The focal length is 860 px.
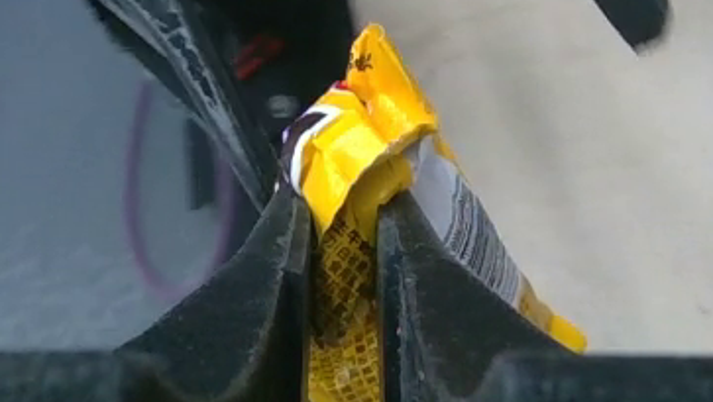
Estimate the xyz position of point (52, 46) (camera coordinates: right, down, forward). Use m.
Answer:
(-0.244, -0.125, 0.672)

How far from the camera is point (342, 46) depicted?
487 mm

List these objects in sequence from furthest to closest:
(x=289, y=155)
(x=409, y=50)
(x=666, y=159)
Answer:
1. (x=409, y=50)
2. (x=666, y=159)
3. (x=289, y=155)

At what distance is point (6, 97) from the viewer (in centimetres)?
68.8

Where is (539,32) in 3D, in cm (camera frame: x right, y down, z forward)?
(9.1, -8.4, 41.8)

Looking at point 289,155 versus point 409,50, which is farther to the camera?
point 409,50

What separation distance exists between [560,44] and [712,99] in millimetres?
80

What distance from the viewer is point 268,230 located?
0.115 meters

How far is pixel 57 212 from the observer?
1.958 ft

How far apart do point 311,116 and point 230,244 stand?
14.31 inches

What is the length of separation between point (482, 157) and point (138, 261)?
9.20 inches

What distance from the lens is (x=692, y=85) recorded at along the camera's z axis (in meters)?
0.364

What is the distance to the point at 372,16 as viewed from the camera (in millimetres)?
486

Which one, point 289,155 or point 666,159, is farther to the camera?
point 666,159

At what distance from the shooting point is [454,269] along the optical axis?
0.102 meters

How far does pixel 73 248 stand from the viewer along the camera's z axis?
57.3 centimetres

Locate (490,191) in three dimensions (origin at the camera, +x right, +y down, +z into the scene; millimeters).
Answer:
(63, -5, 409)

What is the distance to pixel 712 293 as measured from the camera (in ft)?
1.108

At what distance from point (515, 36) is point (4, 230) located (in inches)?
16.01

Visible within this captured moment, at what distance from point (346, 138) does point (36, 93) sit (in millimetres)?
596

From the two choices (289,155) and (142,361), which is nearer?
(142,361)

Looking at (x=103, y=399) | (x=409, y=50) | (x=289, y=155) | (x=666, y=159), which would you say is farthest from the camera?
(x=409, y=50)
